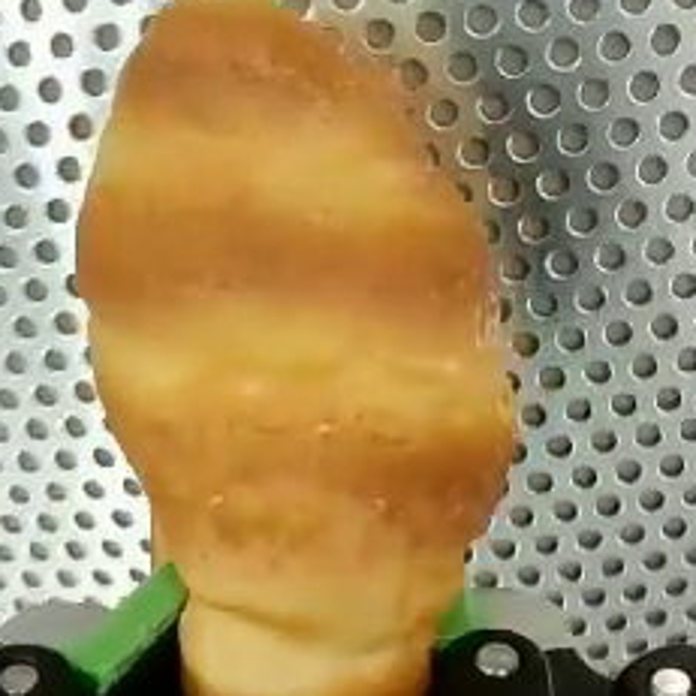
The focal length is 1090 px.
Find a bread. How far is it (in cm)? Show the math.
Position in the image: (281, 263)
Edges: (139, 473), (511, 413)
Apparent size = √((511 − 139)² + (473 − 413)²) = 377 px
True size ≈ 4.0 cm
Depth = focal length × true size ÷ apparent size = 1090 × 4.0 ÷ 377 = 11.6 cm
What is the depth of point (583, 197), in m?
0.175
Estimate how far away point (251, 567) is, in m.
0.103
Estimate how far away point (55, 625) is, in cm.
11.1
